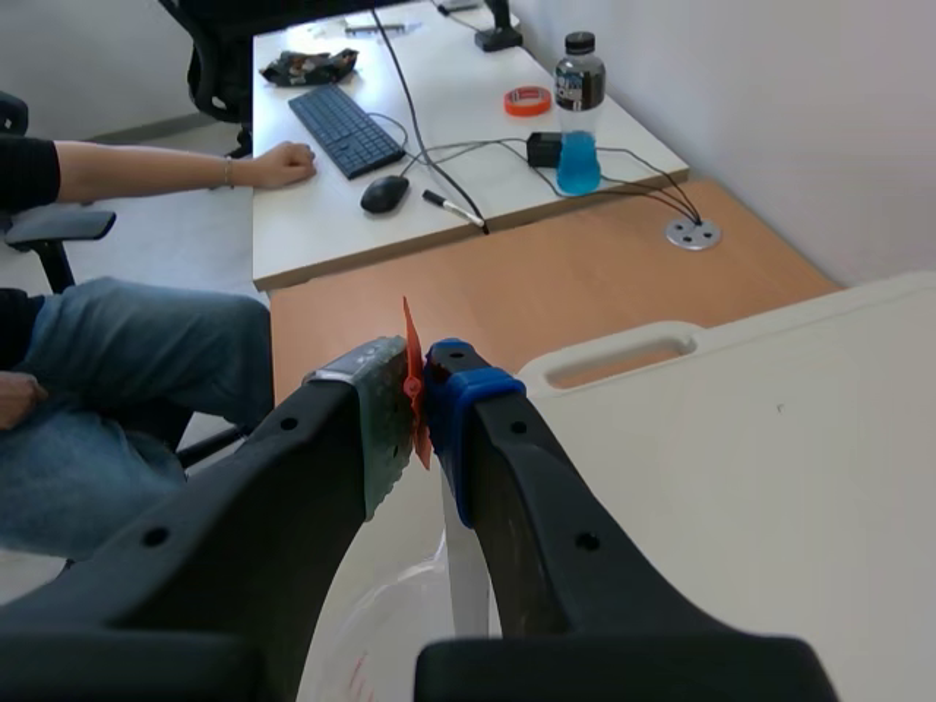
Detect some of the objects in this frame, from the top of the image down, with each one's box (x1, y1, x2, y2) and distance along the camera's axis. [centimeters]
- black office chair: [159, 0, 253, 158], 209.0 cm
- blue liquid bottle: [554, 32, 605, 195], 76.7 cm
- black crumpled bag: [260, 48, 358, 86], 130.3 cm
- black keyboard: [288, 85, 405, 180], 107.4 cm
- black office chair: [0, 92, 244, 468], 101.4 cm
- black power adapter: [526, 132, 562, 168], 91.8 cm
- black computer mouse: [360, 176, 410, 214], 89.8 cm
- white plastic cutting board: [521, 273, 936, 702], 30.7 cm
- clear plastic container: [310, 538, 455, 702], 20.6 cm

